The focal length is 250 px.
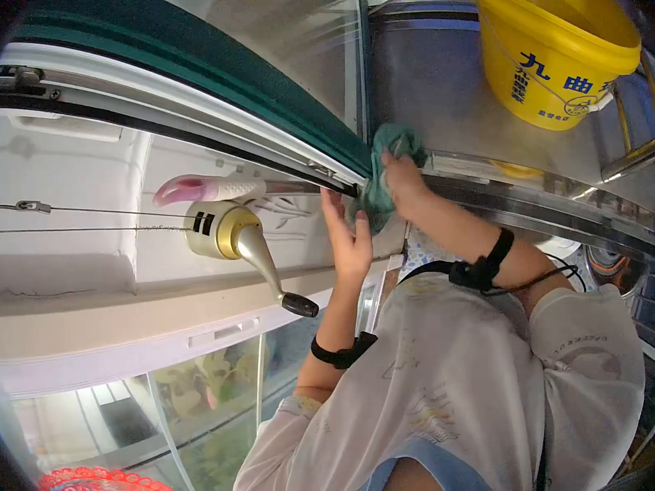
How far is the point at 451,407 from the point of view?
175 mm

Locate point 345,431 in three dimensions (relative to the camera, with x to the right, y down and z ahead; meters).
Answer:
(0.017, 0.189, 0.205)

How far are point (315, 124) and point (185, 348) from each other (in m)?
0.42

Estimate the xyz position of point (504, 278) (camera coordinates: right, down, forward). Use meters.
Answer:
(0.231, 0.044, 0.268)

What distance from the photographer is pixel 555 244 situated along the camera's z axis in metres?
0.68

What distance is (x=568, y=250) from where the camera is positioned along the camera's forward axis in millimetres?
690

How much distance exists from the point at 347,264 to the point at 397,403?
7.50 inches

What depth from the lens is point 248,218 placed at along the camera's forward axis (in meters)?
0.28

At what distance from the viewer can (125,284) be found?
22.7 centimetres

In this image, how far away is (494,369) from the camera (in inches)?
6.53

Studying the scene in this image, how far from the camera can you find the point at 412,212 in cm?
32.4

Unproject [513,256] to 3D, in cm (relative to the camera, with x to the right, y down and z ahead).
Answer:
(23.4, 1.4, 25.5)

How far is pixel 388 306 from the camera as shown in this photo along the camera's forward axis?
48.2cm

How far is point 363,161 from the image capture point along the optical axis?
13.90 inches
